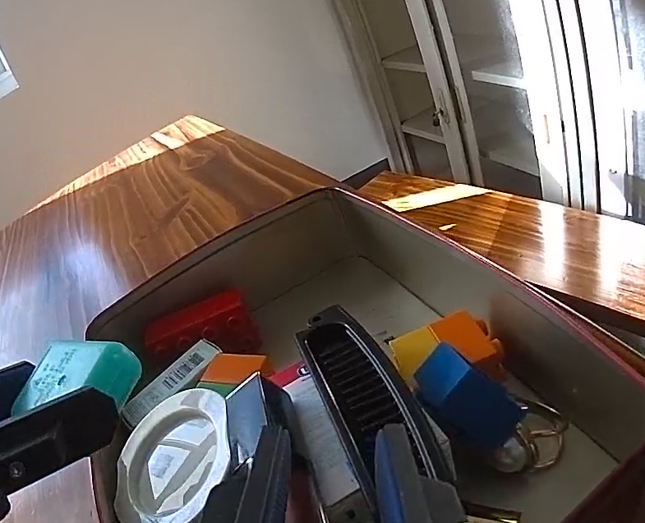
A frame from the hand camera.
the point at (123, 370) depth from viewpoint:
151 mm.
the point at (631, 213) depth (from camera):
923 mm.
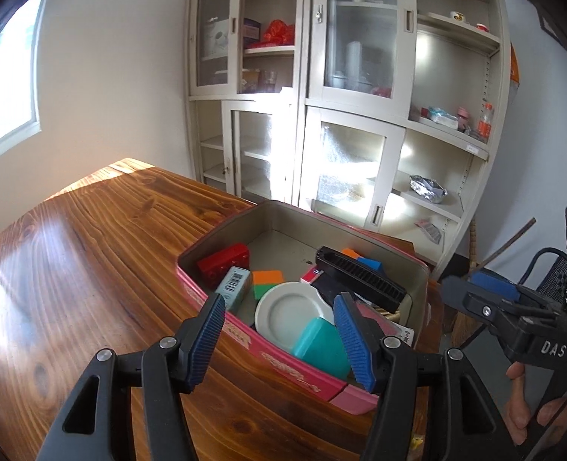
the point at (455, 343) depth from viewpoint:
837 mm.
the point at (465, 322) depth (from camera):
818 mm.
